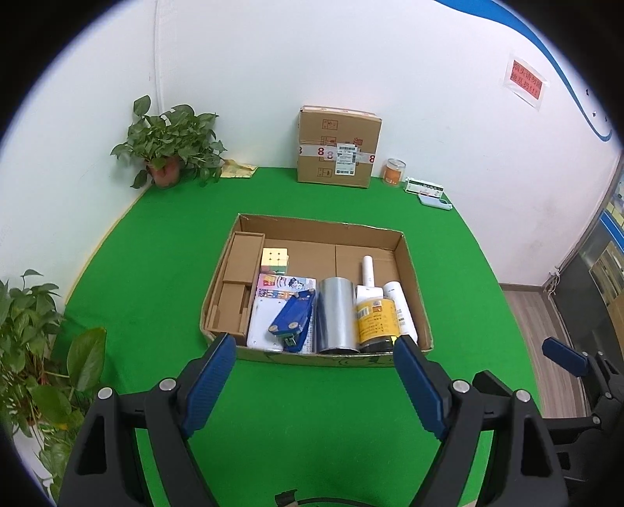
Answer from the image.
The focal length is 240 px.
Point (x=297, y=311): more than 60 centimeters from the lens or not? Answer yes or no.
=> no
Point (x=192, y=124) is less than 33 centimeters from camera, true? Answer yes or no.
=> no
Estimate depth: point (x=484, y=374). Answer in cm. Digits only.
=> 11.1
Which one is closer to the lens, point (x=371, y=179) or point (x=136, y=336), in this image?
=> point (x=136, y=336)
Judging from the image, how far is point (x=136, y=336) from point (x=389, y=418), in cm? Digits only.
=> 56.5
